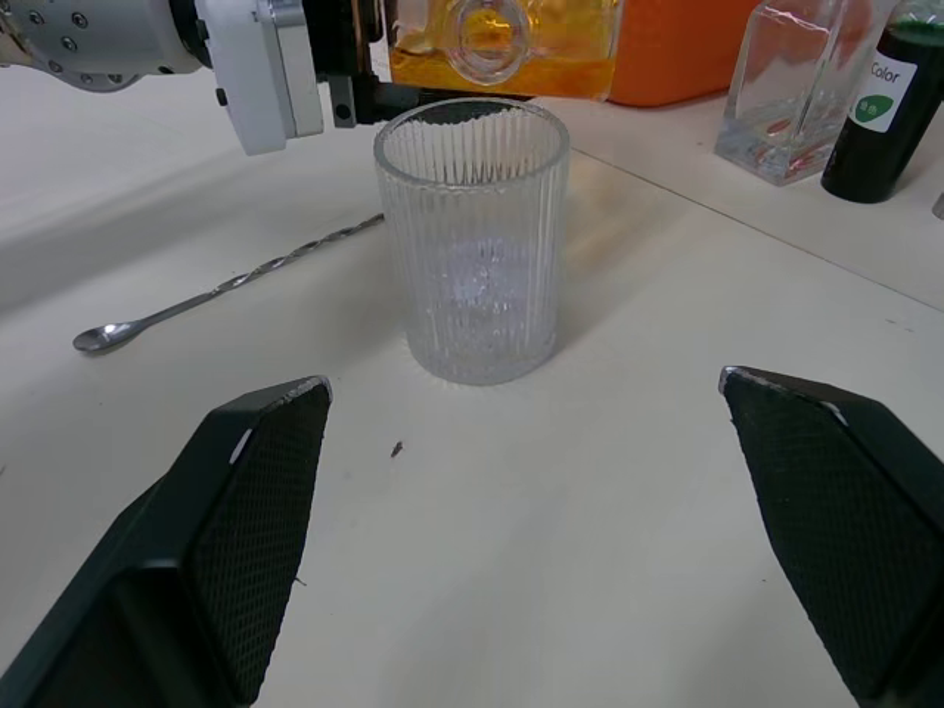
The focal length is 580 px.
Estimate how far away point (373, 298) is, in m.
0.28
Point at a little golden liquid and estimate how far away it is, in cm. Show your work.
Location: (568, 36)
Edges: (391, 49), (614, 49)
Apparent span = 614 - 391 = 223 px
True span ≈ 8.1 cm
Distance = focal length * true span / apparent span = 580 * 8.1 / 223 = 21.1 cm
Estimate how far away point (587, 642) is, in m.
0.17
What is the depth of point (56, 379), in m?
0.25
